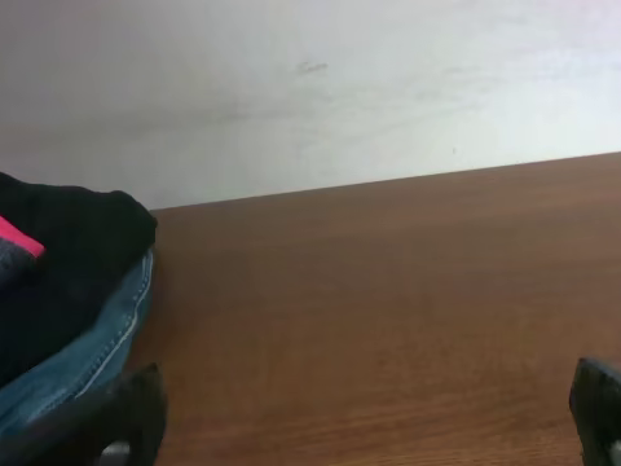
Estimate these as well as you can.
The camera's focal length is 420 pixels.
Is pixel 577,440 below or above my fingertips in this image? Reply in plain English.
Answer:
Pixel 577,440 appears below the fingertips in the image.
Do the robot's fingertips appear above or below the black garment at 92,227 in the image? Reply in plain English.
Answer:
The robot's fingertips appear below the black garment at 92,227 in the image.
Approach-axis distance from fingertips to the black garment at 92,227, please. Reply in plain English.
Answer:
9.9 inches.
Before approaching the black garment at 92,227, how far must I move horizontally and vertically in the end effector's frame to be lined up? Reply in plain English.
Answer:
Go 9.4 inches to the left and 3.1 inches down.
